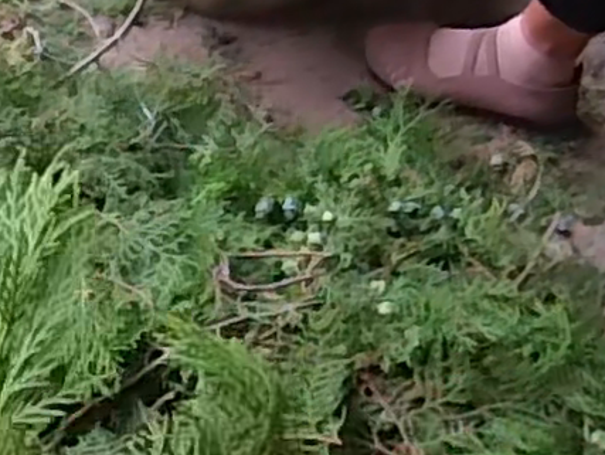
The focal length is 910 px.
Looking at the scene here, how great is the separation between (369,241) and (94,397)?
0.835 ft

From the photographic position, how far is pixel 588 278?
0.950m

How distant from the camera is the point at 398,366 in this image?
0.675m

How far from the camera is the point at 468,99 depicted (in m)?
1.011

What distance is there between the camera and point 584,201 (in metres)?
0.998

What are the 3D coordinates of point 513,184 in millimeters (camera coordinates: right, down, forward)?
(213, -46, 983)

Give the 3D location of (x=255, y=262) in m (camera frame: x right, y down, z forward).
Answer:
(-0.040, 0.029, 0.754)

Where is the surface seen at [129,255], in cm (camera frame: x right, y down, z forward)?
(-13.5, 2.2, 69.8)

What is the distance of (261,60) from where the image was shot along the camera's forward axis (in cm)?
103.1

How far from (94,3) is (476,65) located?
0.432 metres

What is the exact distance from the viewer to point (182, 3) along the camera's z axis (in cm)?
104.0

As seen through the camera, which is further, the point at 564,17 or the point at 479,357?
the point at 564,17

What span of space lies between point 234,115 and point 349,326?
1.071ft

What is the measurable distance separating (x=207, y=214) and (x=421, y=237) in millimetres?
187

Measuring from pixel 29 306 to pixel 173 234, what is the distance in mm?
127

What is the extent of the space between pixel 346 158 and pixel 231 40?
21.3 centimetres

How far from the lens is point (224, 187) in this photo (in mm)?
785

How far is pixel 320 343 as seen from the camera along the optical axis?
0.668m

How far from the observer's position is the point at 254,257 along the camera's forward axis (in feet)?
2.483
